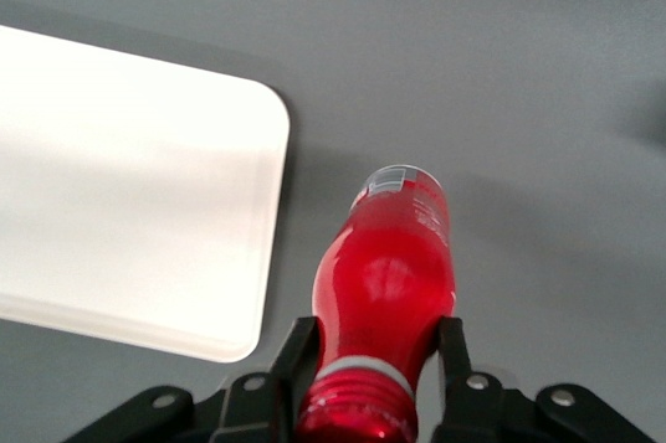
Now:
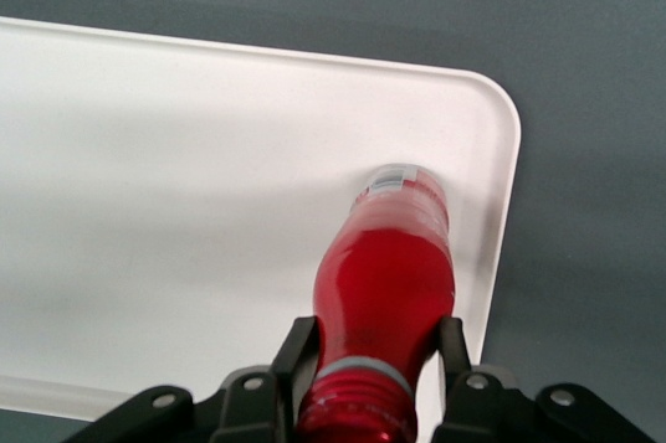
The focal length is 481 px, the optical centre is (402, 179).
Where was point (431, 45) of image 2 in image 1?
[234, 63]
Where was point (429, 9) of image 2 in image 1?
[232, 38]
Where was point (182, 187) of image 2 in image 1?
[55, 146]
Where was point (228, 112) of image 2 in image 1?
[90, 95]
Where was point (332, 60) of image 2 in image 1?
[164, 66]
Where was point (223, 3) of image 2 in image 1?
[88, 17]
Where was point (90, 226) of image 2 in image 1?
out of view
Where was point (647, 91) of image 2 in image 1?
[381, 109]
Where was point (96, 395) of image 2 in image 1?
out of view
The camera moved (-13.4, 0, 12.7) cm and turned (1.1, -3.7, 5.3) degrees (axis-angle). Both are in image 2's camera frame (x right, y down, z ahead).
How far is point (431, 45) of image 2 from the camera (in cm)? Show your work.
Match in image 1: (234, 63)
Lens distortion: small
Without the rotation = (234, 63) rotated by (-1.1, 3.7, -5.3) degrees = (259, 89)
Shift in x = 259 - 431 = -172 px
Pixels from centre = 259 - 402 = -143 px
Depth = (focal length · move right - pixels from centre · move ahead) / shift = (481 · (-13.4) - (-143) · 12.7) / (-172) = (-6445.4 - (-1816.1)) / (-172) = -4629.3 / (-172) = 26.9 cm
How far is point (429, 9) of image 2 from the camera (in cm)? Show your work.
Match in image 1: (232, 38)
Lens distortion: small
Without the rotation = (232, 38) rotated by (-1.1, 3.7, -5.3) degrees = (255, 65)
Shift in x = 255 - 429 = -174 px
Pixels from centre = 255 - 402 = -147 px
Depth = (focal length · move right - pixels from centre · move ahead) / shift = (481 · (-13.4) - (-147) · 12.7) / (-174) = (-6445.4 - (-1866.9)) / (-174) = -4578.5 / (-174) = 26.3 cm
